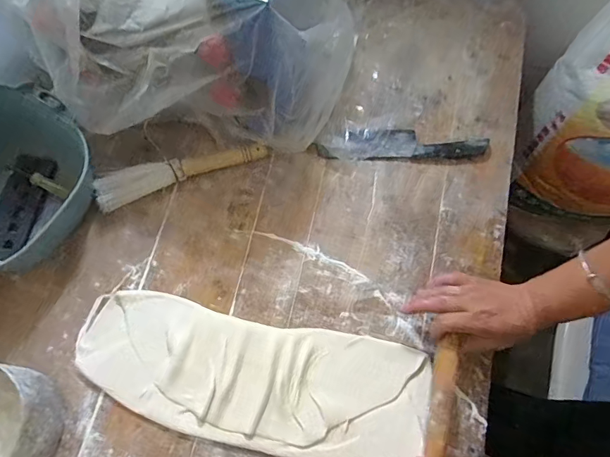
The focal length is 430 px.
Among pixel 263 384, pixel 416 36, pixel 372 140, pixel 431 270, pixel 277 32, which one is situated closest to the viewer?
pixel 277 32

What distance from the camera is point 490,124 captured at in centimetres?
67.7

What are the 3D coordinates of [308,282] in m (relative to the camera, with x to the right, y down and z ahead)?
(0.004, 0.076, 0.593)

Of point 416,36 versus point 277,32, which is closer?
point 277,32

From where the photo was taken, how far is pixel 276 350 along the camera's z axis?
1.776ft

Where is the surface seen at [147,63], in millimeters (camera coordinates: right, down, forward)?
(-185, -193, 504)

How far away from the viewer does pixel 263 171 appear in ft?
2.130

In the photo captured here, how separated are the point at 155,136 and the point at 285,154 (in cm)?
20.4

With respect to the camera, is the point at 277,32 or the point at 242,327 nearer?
the point at 277,32

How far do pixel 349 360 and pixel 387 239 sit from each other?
0.181m

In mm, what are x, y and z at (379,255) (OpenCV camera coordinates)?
(104, 38, 607)

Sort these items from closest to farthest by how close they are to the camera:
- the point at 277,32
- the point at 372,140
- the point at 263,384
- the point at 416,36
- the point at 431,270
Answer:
the point at 277,32 → the point at 263,384 → the point at 431,270 → the point at 372,140 → the point at 416,36

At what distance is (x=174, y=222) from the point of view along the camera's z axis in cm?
62.0

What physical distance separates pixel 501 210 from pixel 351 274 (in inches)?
9.50

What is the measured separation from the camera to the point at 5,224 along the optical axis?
60.8 cm

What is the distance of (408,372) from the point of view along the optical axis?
537 mm

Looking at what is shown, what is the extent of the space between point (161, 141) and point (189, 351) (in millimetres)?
327

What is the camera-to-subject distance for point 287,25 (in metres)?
0.469

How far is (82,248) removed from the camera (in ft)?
1.972

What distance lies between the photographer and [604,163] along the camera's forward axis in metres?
0.781

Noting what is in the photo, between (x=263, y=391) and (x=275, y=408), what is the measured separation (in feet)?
0.083

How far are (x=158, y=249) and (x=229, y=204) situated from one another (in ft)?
0.398
